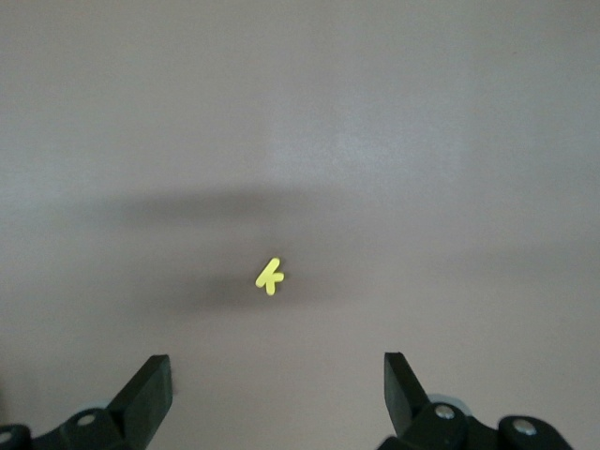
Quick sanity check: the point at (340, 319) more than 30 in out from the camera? No
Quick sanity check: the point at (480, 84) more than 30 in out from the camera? No
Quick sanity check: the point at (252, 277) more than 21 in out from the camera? No
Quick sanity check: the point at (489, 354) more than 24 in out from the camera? No
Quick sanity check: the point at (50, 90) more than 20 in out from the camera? No
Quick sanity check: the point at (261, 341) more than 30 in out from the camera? No
